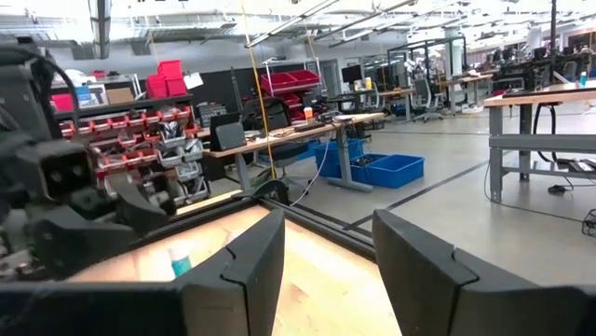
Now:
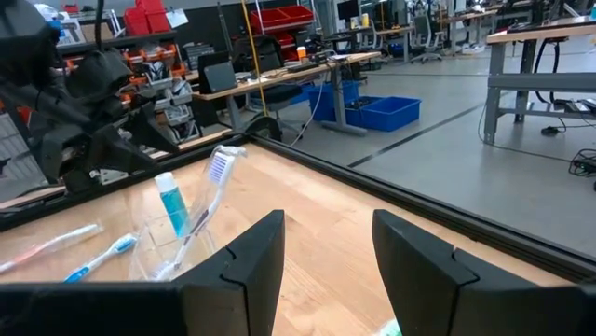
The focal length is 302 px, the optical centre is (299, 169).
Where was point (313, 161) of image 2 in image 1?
[320, 227]
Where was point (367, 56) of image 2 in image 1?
[370, 117]
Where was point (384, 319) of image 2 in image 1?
out of view
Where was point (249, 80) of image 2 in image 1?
[257, 139]
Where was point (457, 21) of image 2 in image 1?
[455, 84]
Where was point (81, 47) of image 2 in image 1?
[104, 108]
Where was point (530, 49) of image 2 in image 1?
[527, 111]
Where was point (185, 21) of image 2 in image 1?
[200, 83]
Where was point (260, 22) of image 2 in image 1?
[269, 85]
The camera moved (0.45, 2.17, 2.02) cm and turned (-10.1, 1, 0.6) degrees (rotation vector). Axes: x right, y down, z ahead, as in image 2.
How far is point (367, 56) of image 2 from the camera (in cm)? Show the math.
In image 1: (370, 117)
Lens distortion: small
With the camera's turn undone = (370, 117) rotated by (10.1, -1, -0.6) degrees = (367, 59)
Disparity in y = 59 − 56 = 3 px, too small to triangulate
Depth by eye ≈ 284.0 cm
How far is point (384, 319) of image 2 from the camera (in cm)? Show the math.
In image 1: out of view, so can't triangulate
Depth by eye ≈ 25.2 cm
